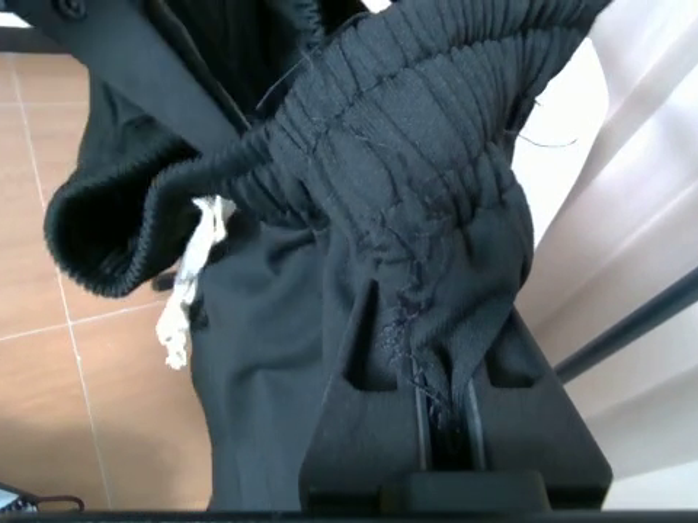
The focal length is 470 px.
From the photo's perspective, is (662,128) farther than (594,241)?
No

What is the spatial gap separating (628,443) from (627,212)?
423mm

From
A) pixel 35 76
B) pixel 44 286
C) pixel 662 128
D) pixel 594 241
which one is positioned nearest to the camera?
pixel 662 128

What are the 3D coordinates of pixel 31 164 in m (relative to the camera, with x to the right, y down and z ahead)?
(-0.910, -0.279, 1.430)

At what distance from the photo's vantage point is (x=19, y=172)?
1403 millimetres

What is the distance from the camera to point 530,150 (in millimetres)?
528

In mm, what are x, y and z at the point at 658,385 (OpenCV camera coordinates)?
(535, 215, 768)

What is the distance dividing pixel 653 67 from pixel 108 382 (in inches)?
49.43

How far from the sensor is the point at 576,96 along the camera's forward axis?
1.549ft

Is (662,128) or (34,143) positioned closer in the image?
(662,128)

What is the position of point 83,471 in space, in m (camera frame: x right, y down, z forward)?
(-0.552, 0.440, 1.029)

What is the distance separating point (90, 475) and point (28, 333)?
0.375 meters

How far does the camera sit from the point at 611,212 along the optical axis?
74.1cm

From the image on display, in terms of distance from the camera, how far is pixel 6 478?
0.986 m

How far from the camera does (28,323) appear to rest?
1.175m

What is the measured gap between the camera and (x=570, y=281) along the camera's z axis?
863 mm

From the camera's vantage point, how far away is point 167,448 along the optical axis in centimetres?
110.3

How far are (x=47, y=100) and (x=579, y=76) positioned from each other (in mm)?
1673

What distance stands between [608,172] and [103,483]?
114.6 cm

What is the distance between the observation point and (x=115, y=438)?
1.083m

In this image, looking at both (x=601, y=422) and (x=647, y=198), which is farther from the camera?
(x=601, y=422)

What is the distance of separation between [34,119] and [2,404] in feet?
2.964

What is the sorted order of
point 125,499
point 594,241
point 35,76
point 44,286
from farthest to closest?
point 35,76 > point 44,286 > point 125,499 > point 594,241
